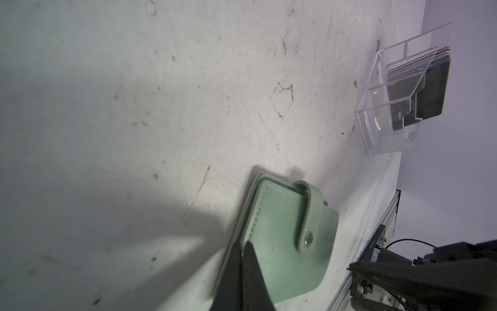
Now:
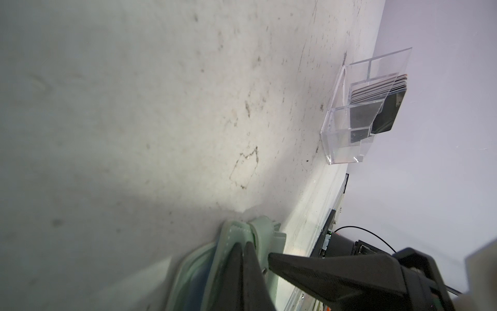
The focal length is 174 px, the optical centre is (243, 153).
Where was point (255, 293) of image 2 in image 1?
on the gripper
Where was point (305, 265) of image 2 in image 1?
moved
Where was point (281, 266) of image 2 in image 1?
moved
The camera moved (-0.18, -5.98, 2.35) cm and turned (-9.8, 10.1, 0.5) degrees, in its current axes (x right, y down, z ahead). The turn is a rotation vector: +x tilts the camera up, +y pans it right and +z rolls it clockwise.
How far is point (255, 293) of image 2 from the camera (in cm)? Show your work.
In image 1: it moves with the camera, so can't triangulate
Depth by eye ≈ 6.2 cm
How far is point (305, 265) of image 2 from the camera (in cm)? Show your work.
In image 1: it moved, so can't triangulate
Depth by eye ≈ 11.9 cm
